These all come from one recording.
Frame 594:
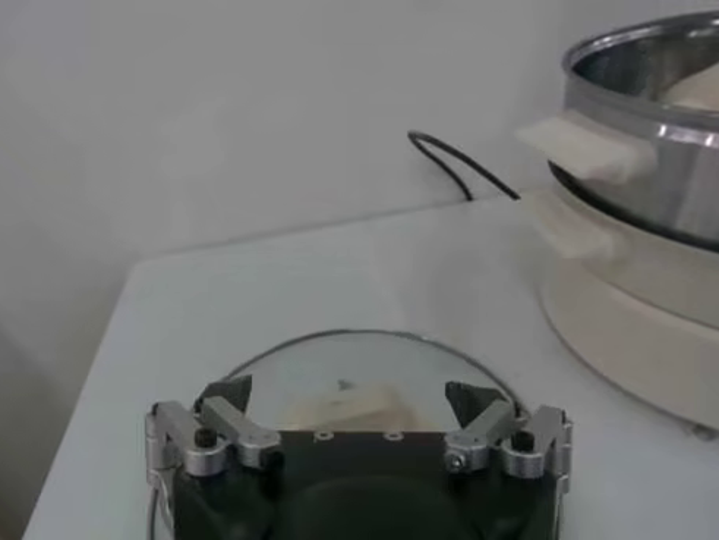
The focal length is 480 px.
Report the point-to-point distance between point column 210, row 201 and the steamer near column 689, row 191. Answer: 477mm.
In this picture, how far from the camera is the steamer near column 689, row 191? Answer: 281mm.
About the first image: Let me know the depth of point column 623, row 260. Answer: 331mm.
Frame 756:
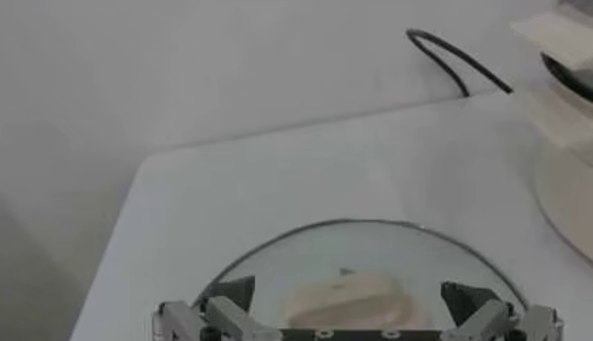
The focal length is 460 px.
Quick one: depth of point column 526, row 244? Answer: 395mm.
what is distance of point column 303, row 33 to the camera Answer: 561mm.
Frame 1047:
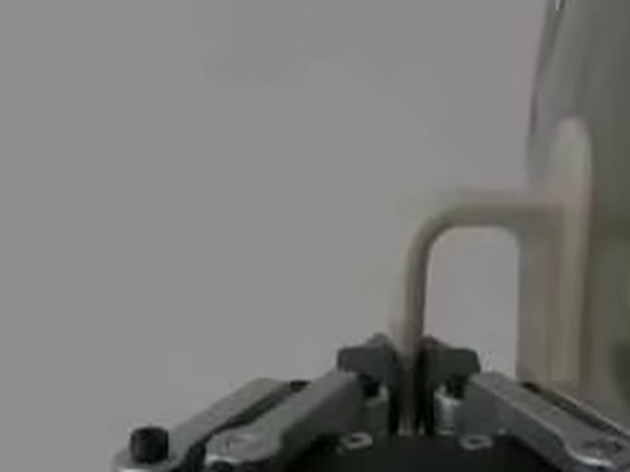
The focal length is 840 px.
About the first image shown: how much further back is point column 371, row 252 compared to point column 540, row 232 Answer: 207mm.
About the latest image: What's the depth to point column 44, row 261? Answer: 507mm.
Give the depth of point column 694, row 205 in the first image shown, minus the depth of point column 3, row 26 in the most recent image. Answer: -195mm.
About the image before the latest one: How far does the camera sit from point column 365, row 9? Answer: 547mm.
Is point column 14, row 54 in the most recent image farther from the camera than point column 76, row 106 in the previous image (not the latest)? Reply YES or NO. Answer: NO.
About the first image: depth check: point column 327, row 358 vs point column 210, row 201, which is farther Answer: Point column 210, row 201.
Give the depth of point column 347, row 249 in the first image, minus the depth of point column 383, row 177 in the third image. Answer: 87mm.
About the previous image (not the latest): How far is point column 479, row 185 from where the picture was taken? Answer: 466mm.
